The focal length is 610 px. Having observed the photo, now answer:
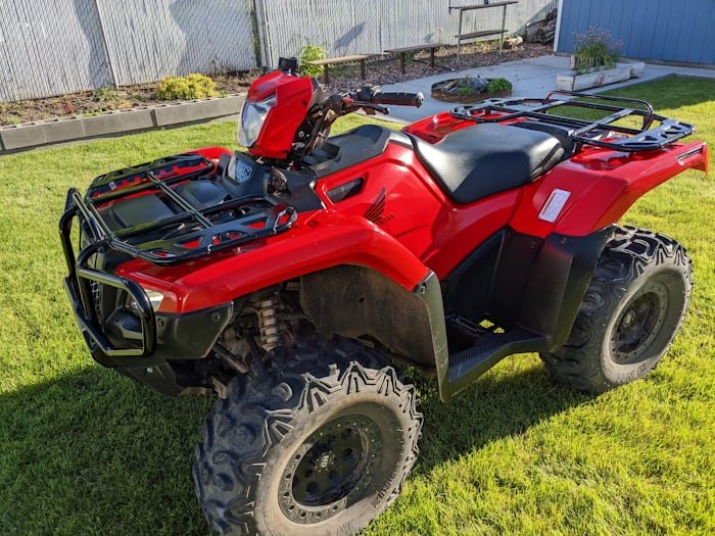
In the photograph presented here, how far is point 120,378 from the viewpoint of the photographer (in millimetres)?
3439

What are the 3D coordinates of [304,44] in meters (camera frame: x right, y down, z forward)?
(-1.09, -4.62, 12.62)

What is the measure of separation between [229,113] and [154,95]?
5.39 ft

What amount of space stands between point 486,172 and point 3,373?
9.56ft

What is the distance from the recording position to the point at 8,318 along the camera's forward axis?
4027mm

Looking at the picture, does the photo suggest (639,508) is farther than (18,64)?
No

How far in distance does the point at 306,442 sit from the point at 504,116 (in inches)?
80.1

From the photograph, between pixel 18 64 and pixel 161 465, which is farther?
pixel 18 64

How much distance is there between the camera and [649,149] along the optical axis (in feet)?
9.01

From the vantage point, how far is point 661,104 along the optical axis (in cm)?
885

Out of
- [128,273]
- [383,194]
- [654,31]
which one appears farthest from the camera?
[654,31]

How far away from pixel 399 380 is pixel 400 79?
10386mm

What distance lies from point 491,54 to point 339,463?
45.3ft

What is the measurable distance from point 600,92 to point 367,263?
9.23 m

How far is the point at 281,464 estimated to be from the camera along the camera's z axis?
6.82 feet

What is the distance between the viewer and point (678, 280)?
309 centimetres

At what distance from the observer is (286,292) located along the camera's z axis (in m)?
2.40

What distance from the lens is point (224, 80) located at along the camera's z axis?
1118 cm

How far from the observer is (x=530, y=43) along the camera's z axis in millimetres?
16109

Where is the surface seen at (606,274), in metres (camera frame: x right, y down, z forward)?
(1.15, 0.03, 2.82)

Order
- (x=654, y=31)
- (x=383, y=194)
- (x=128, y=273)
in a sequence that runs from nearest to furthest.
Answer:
(x=128, y=273)
(x=383, y=194)
(x=654, y=31)

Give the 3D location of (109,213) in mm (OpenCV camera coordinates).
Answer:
(-988, -216, 2439)

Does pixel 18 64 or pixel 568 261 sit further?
pixel 18 64
